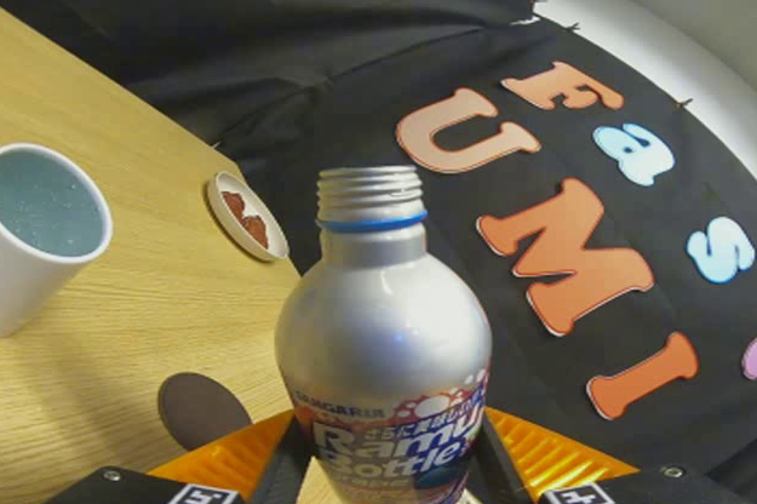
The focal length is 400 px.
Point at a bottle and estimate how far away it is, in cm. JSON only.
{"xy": [385, 327], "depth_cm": 9.6}
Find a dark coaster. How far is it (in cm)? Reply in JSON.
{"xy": [202, 412], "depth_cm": 24.3}
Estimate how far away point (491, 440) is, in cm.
11.3
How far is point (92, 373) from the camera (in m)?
0.17
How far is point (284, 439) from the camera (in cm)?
11.6
